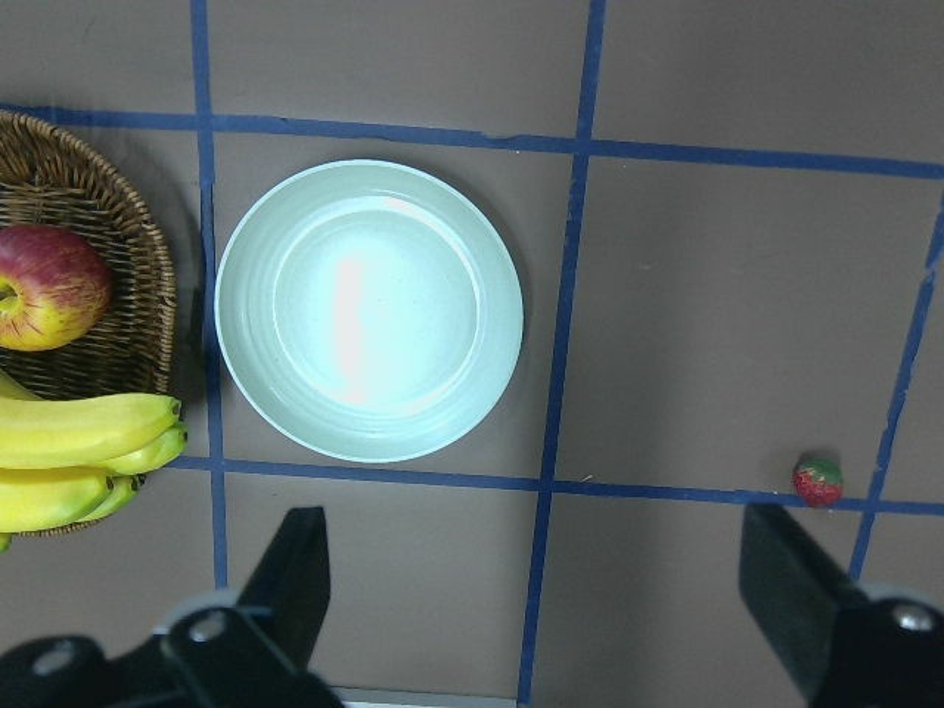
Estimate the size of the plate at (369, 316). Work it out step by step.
True size ≈ 19.6 cm
Edge pixels: (216, 311), (522, 311)
Apparent size = 522 - 216 = 306 px
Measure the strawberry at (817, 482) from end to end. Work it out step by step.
True size ≈ 3.2 cm
Edge pixels: (817, 459), (817, 506)
Apparent size = 506 - 459 = 47 px
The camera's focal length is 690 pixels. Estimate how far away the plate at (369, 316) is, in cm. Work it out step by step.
Distance from the camera = focal length × true size / apparent size = 690 × 19.6 / 306 = 44.2 cm
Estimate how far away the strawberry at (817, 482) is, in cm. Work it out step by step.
Distance from the camera = focal length × true size / apparent size = 690 × 3.2 / 47 = 47.0 cm
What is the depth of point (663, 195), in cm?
44.3
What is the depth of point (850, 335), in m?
0.47
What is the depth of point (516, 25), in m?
0.42
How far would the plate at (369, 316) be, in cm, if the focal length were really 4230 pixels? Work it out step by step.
Distance from the camera = focal length × true size / apparent size = 4230 × 19.6 / 306 = 270.9 cm
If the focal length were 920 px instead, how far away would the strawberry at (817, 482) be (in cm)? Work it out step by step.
Distance from the camera = focal length × true size / apparent size = 920 × 3.2 / 47 = 62.6 cm
